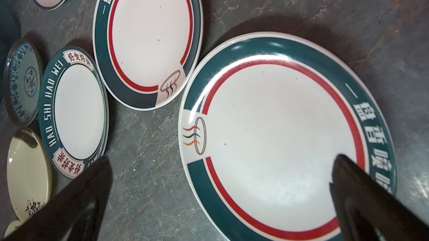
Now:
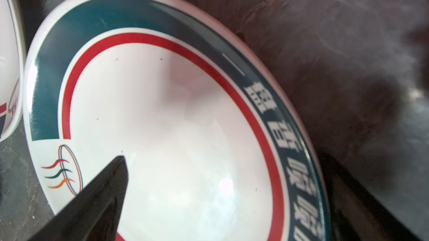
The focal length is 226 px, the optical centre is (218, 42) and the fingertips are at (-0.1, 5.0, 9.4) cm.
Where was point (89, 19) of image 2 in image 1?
[253, 47]
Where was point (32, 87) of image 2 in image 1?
[194, 77]
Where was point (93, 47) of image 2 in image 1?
[249, 62]
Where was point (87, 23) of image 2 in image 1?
[251, 48]
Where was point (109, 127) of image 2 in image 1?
[239, 111]
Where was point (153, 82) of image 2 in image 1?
[284, 90]
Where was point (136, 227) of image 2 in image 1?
[238, 182]
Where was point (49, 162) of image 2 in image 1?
[188, 126]
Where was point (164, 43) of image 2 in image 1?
[301, 69]
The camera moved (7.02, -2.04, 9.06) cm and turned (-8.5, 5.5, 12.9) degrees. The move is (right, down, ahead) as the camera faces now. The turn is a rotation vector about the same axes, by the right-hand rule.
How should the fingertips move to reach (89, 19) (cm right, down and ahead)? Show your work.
Match in image 1: (253, 47)
Lens distortion: small
Corrected for the turn = (253, 47) rotated by (8.5, -5.5, -12.9) degrees = (228, 8)
Parallax in x = 228 - 89 = 139 px
Pixels from centre = 228 - 218 = 10 px
Depth = (focal length * move right - pixels from centre * move ahead) / parallax = (226 * 7.02 - 10 * 9.06) / 139 = (1586.52 - 90.6) / 139 = 1495.92 / 139 = 10.8 cm
Right of the camera = (x - centre x) * depth / focal length = (89 - 218) * 10.8 / 226 = -6.2 cm
Down from the camera = (y - centre y) * depth / focal length = (19 - 42) * 10.8 / 226 = -1.1 cm
Offset = (right, down, depth) - fingertips = (-6.2, -1.1, 10.8) - (-0.1, 5.0, 9.4) = (-6.1, -6.1, 1.4) cm
Would the fingertips close on that exact spot? no
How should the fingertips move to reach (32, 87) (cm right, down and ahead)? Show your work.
Match in image 1: (194, 77)
Lens distortion: small
Corrected for the turn = (194, 77) rotated by (8.5, -5.5, -12.9) degrees = (177, 51)
Parallax in x = 177 - 32 = 145 px
Pixels from centre = 177 - 218 = -41 px
Depth = (focal length * move right - pixels from centre * move ahead) / parallax = (226 * 7.02 - (-41) * 9.06) / 145 = (1586.52 - (-371.46)) / 145 = 1957.98 / 145 = 13.5 cm
Right of the camera: about -11.1 cm
Down from the camera: about 2.5 cm
Offset = (right, down, depth) - fingertips = (-11.1, 2.5, 13.5) - (-0.1, 5.0, 9.4) = (-11.0, -2.5, 4.1) cm
Would the fingertips close on that exact spot? no
